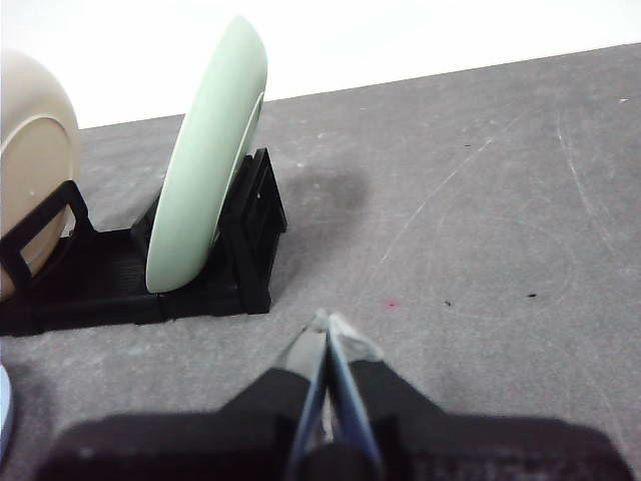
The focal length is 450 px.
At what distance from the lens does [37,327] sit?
0.343 m

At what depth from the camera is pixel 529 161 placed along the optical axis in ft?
1.437

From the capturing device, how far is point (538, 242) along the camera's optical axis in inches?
13.27

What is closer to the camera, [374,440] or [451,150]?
[374,440]

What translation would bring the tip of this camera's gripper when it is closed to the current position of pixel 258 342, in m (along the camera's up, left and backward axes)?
(-0.043, 0.046, -0.168)

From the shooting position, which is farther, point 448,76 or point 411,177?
point 448,76

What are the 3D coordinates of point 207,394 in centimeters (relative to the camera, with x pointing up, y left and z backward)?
(-9.3, 7.3, -27.2)

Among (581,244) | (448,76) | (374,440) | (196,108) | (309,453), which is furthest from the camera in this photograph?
(448,76)

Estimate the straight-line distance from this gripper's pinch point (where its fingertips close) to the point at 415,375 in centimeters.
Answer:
14.4

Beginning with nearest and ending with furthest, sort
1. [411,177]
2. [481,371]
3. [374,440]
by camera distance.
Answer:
[374,440] < [481,371] < [411,177]

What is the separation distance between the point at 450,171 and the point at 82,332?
1.158ft

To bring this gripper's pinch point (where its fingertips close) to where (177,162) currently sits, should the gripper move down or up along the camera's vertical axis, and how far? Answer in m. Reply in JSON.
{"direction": "up", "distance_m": 0.065}

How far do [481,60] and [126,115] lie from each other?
602 mm

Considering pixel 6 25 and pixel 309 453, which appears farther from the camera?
pixel 6 25

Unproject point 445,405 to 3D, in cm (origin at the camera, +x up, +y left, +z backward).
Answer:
(-8.8, -6.2, -24.0)

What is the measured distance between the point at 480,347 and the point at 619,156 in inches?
10.74

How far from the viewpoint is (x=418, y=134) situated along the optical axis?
0.541 m

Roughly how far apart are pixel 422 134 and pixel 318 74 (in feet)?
0.902

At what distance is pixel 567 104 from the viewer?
0.534 metres

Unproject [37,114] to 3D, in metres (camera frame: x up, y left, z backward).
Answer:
(0.089, 0.207, -0.322)

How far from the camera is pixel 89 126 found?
0.813 metres

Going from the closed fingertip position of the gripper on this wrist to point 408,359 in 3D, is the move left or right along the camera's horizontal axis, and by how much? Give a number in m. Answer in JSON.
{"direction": "right", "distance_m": 0.047}

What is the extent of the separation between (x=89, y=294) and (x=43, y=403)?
0.348 ft

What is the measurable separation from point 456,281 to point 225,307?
6.50 inches

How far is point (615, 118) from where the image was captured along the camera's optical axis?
0.482m

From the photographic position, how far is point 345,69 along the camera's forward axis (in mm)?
729

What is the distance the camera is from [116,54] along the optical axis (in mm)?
737
